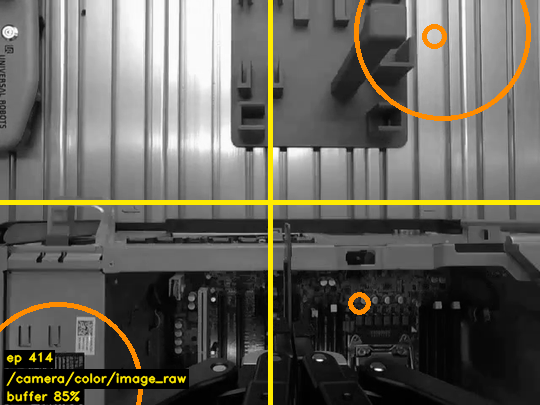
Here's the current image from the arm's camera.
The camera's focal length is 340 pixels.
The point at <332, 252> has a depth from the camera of 22 centimetres.
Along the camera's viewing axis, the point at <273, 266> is 22 centimetres out.
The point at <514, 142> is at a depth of 40 centimetres.
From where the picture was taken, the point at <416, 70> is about 40 centimetres away.
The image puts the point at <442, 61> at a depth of 40 centimetres.
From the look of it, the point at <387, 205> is 40 centimetres from the camera.
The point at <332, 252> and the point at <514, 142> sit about 33 centimetres from each other.
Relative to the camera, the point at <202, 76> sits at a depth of 40 centimetres.
